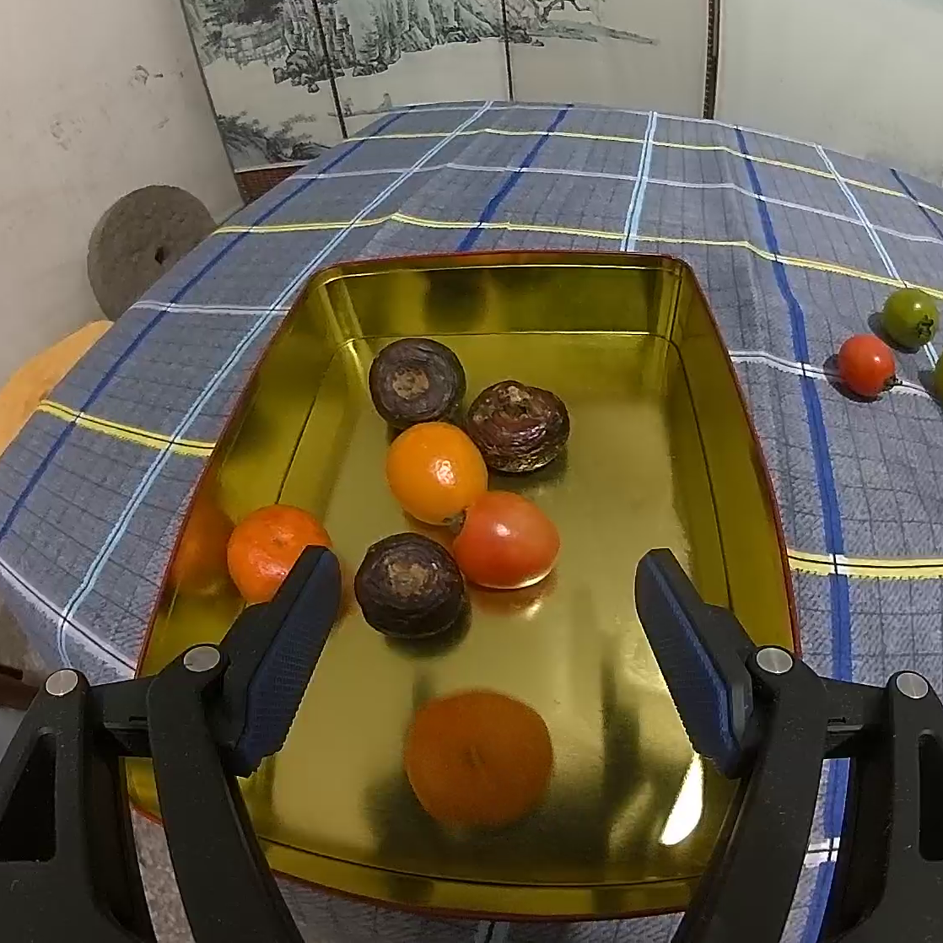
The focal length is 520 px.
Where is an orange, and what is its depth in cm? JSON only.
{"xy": [433, 465], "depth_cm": 17.3}
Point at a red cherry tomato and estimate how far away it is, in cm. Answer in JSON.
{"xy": [864, 358], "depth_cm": 19.8}
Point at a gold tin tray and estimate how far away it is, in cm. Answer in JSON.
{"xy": [663, 465], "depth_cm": 19.9}
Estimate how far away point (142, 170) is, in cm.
118.4
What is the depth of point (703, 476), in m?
0.192
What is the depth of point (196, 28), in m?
1.043
